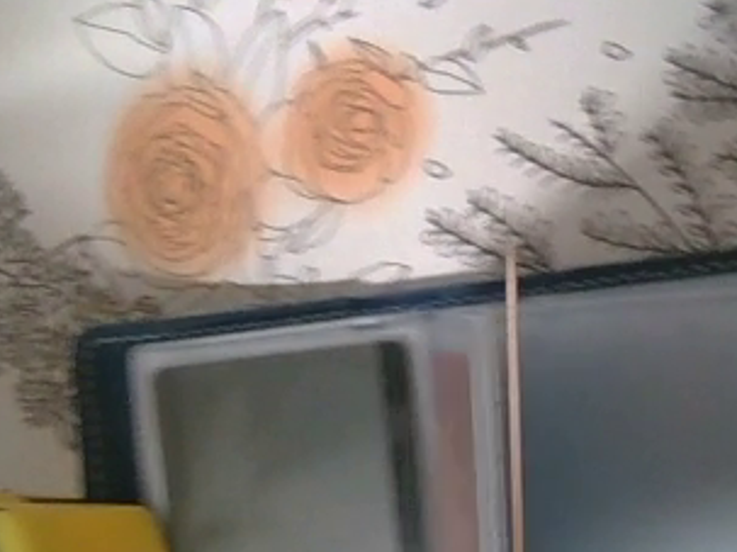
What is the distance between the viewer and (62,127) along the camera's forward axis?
8.81 inches

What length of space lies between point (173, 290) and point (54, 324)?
36 mm

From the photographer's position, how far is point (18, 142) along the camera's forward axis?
23.1 centimetres

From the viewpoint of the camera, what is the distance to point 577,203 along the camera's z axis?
0.160 metres

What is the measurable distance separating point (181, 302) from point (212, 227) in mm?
18

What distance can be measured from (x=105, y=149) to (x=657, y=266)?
12.4 cm

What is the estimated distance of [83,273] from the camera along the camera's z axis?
0.220 metres

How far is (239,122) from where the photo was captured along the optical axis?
19.8 cm

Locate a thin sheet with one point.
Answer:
[512,482]

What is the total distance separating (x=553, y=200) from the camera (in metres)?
0.162

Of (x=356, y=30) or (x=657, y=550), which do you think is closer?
(x=657, y=550)

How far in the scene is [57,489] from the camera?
0.225m

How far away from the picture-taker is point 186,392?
186mm

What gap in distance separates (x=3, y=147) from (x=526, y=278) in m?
0.133

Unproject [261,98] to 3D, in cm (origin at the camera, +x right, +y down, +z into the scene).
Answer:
(-2.0, -3.4, 19.5)

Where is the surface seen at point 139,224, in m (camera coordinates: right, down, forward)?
(-0.047, -0.010, 0.212)

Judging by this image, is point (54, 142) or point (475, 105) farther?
point (54, 142)

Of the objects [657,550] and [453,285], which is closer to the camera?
[657,550]
